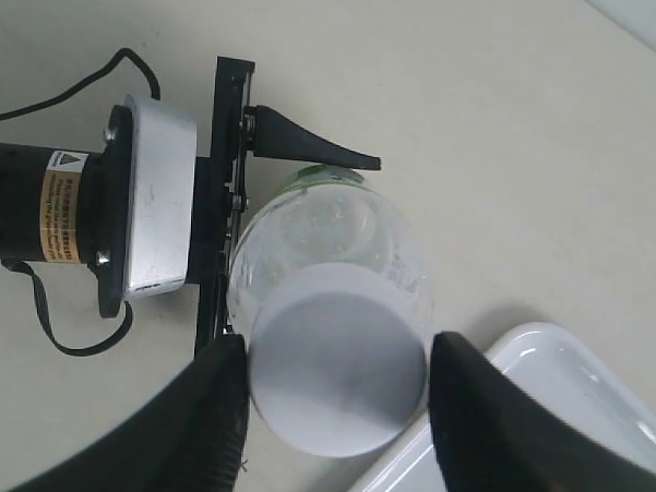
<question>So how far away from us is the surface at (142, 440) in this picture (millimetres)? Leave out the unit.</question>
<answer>77</answer>
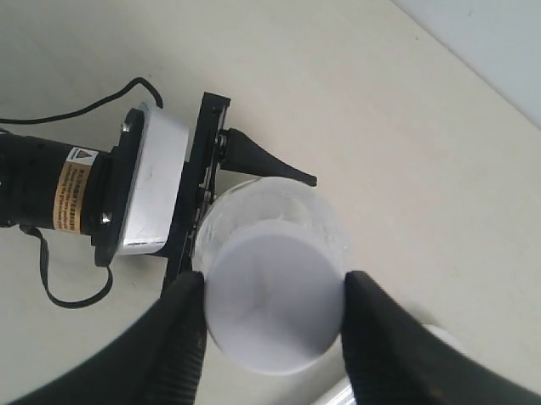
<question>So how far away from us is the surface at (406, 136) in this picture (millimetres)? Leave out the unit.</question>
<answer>366</answer>
